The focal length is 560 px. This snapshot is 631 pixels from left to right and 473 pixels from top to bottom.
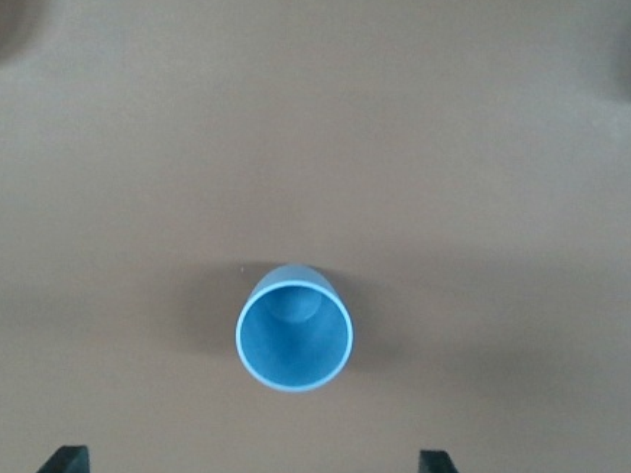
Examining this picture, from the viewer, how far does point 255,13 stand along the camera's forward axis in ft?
1.432

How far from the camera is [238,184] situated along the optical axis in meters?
0.459

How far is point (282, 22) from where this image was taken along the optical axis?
1.440ft

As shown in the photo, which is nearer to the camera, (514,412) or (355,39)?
(355,39)

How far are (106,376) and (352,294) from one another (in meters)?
0.228

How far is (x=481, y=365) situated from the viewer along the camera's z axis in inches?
19.57

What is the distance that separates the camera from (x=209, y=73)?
44.2 centimetres

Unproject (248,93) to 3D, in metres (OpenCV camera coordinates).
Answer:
(-0.054, -0.113, 0.447)

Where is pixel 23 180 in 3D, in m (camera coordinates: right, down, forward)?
(-0.238, -0.046, 0.449)

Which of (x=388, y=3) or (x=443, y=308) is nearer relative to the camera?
(x=388, y=3)

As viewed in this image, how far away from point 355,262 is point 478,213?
110 mm

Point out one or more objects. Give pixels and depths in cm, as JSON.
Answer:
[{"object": "upright blue cup", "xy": [295, 329], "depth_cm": 47.3}]

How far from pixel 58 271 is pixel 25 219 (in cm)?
5.0

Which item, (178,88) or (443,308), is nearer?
(178,88)

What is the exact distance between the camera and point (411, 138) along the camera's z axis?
0.459 metres

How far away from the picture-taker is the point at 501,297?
48.7 cm

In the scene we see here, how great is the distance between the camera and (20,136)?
0.443m

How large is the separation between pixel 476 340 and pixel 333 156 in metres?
0.204
